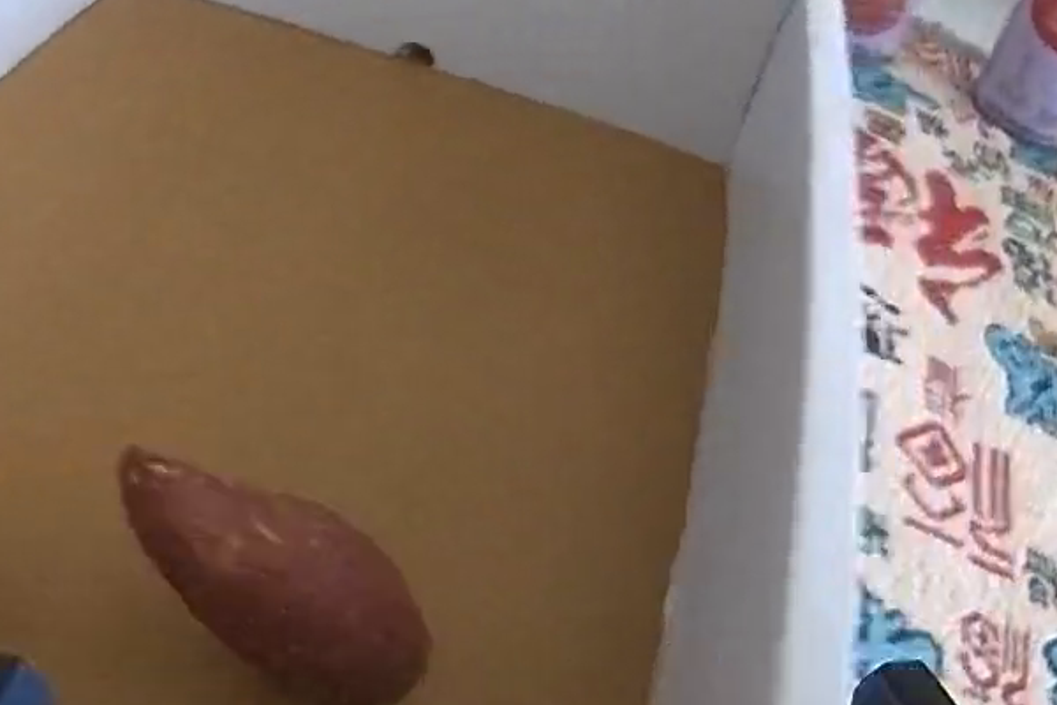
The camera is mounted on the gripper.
Looking at this photo, what's the depth of the brown sweet potato near (296, 591)?
[A] 6.7 cm
[B] 10.0 cm
[C] 15.0 cm
[D] 22.6 cm
[D]
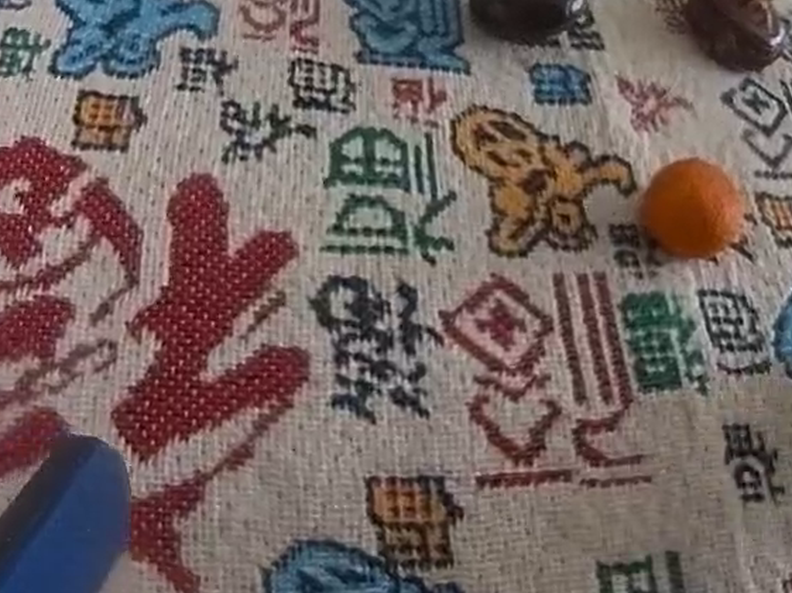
Looking at this photo, what's the depth of the orange near (692, 209)?
[A] 53.9 cm
[B] 26.2 cm
[C] 111.2 cm
[D] 229.2 cm
[B]
